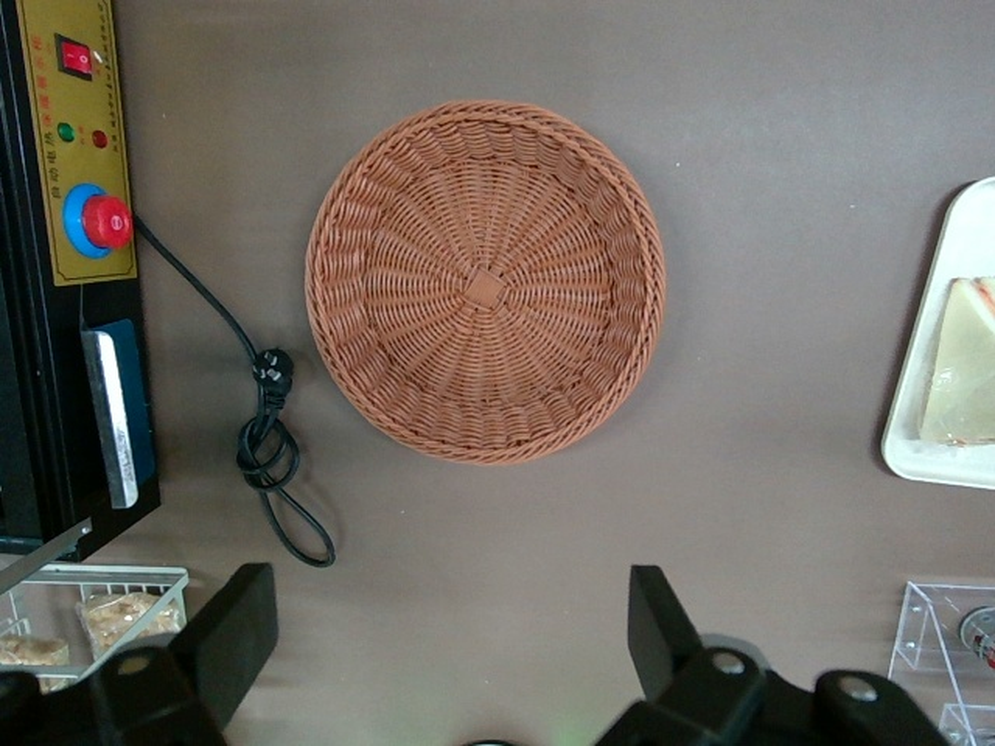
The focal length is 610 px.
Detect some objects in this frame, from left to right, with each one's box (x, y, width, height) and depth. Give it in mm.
1. round wicker basket: [306, 101, 359, 362]; 524 mm
2. white tray: [882, 177, 113, 311]; 499 mm
3. clear acrylic container: [888, 581, 107, 165]; 601 mm
4. wrapped sandwich: [920, 277, 75, 169]; 530 mm

